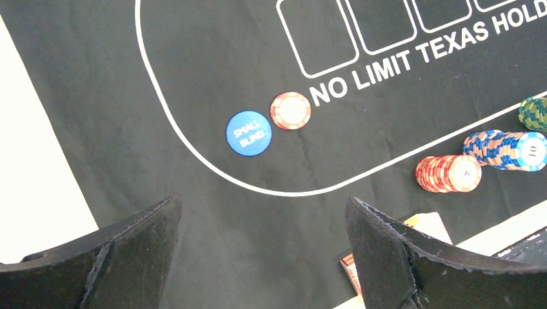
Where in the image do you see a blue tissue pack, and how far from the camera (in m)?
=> I can't answer that: there isn't a blue tissue pack in the photo.
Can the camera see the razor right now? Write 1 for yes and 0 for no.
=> 0
